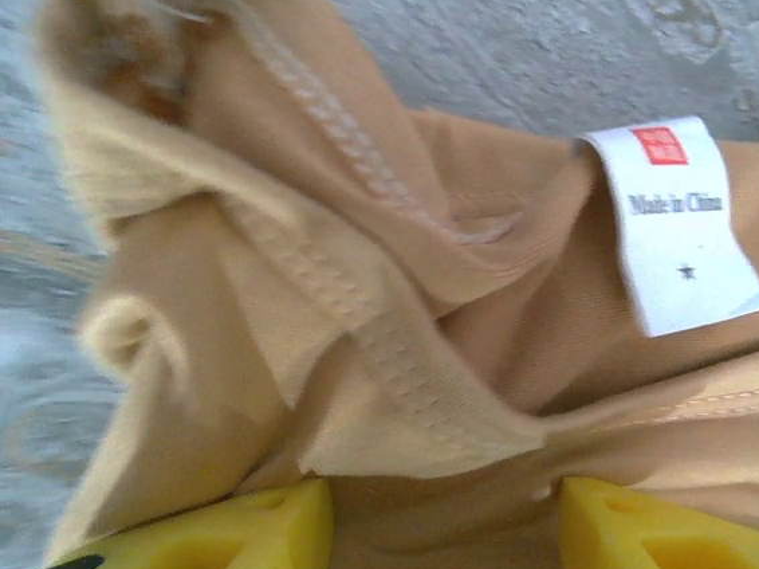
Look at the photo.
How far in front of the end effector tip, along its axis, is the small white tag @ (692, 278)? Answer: In the pointing direction, the distance still to close between the jaws and the small white tag @ (692, 278) is 1.4 cm.
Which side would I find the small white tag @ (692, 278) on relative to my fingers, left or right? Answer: From the hand's current position, the small white tag @ (692, 278) is to the right.
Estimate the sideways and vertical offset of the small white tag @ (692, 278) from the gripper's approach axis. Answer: In the end effector's frame, pointing the fingers straight at the small white tag @ (692, 278) calls for a shift of 4.2 cm to the right and 3.8 cm up.
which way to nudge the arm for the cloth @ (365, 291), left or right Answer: From the hand's current position, the cloth @ (365, 291) is to the left.
